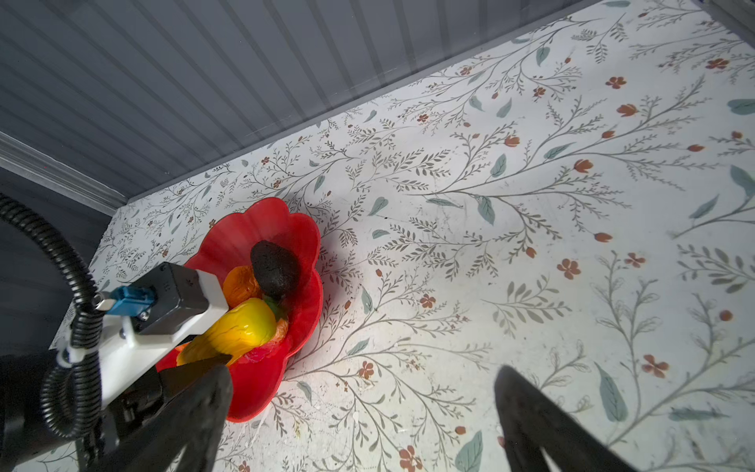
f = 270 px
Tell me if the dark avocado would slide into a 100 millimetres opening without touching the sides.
yes

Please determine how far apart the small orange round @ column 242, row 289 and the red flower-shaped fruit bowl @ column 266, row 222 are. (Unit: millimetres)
93

